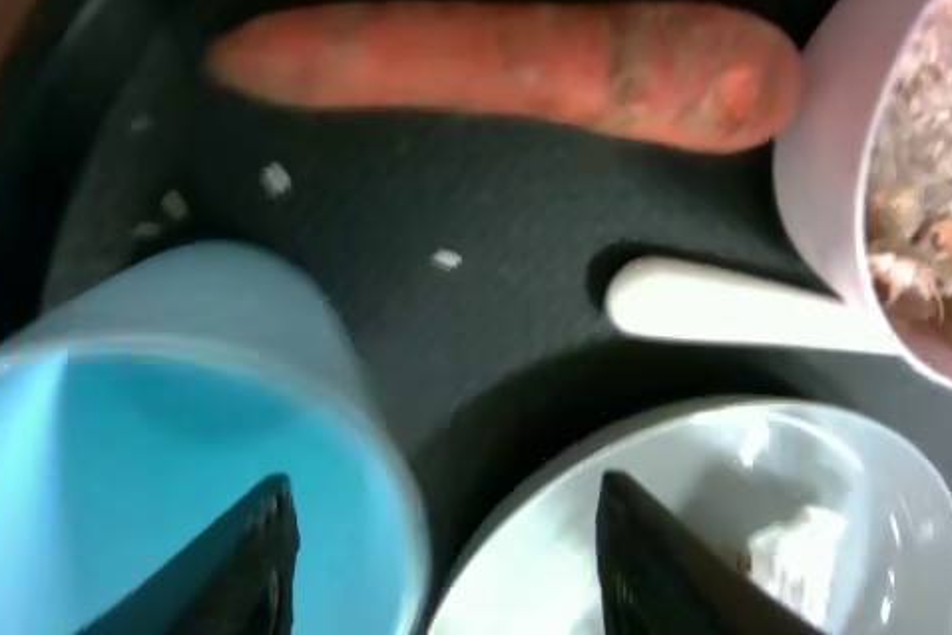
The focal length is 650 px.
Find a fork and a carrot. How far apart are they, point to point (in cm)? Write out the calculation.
Fork: pixel (729, 307), depth: about 18.5 cm
Carrot: pixel (510, 62), depth: about 13.4 cm
Gap in the image plane: about 8.6 cm
Depth gap = 18.5 - 13.4 = 5.1 cm
Distance = sqrt(gap in the image plane^2 + depth gap^2) = sqrt(8.6^2 + 5.1^2) = 10.0 cm
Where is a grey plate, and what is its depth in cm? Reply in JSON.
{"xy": [710, 516], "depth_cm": 21.2}
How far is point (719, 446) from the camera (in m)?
0.201
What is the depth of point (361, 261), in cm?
16.6
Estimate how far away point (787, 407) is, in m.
0.186
